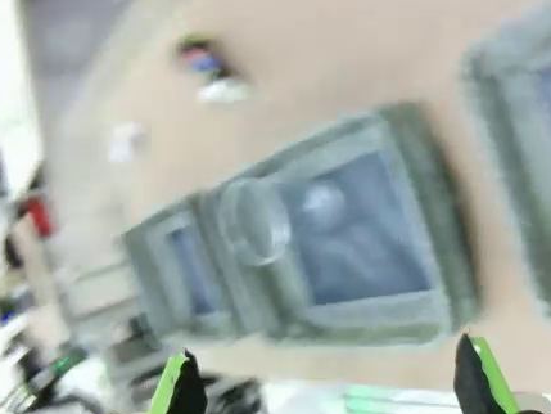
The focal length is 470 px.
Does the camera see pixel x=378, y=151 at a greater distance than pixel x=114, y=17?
No.

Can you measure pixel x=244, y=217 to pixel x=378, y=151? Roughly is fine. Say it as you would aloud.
Twenty-one centimetres.

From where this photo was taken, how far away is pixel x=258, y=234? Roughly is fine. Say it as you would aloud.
Sixty-two centimetres.

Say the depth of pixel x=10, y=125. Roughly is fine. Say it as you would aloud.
One hundred seventy-four centimetres.

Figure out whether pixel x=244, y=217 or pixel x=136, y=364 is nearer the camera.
Pixel x=244, y=217.

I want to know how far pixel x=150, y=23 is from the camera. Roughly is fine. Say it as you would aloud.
Two hundred forty-one centimetres.

